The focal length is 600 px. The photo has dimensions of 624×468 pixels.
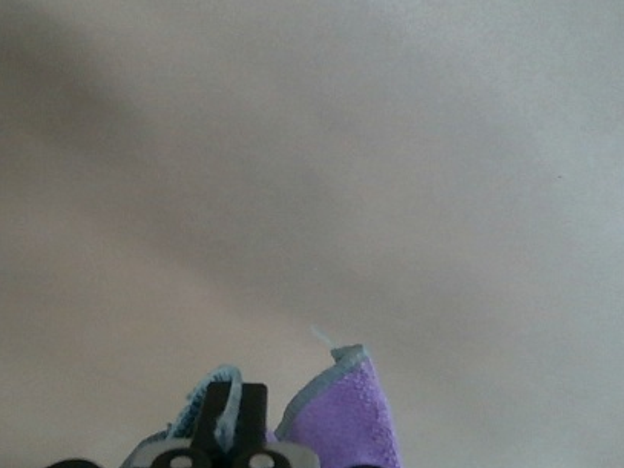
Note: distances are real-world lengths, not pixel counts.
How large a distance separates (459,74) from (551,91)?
0.303 feet

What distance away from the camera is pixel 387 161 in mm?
488

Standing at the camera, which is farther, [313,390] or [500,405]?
[500,405]

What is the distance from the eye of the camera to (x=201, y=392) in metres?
0.161

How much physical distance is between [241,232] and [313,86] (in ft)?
0.445

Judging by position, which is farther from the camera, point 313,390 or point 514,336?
point 514,336

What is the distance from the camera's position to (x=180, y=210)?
45.6 cm

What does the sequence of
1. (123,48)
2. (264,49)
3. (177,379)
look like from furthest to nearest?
1. (177,379)
2. (264,49)
3. (123,48)

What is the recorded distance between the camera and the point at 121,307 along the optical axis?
499mm

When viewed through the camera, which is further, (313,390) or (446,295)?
(446,295)

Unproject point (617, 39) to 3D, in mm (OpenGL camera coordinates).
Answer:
(242, 155, -481)

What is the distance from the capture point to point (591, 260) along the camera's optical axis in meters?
0.662

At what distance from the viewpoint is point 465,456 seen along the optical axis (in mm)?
880

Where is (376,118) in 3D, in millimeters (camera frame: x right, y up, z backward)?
(49, 88, -457)

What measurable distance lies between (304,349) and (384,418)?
0.365 m

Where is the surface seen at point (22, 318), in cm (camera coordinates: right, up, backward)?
(-23.8, -6.9, -47.4)

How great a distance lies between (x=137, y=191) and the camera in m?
0.433

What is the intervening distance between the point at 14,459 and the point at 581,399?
740mm

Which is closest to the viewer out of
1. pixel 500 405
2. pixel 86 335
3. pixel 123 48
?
pixel 123 48

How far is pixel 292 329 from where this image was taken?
0.582m

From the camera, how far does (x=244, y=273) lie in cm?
51.7

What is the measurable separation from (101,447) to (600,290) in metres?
0.579

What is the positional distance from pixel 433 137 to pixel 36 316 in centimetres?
35.7
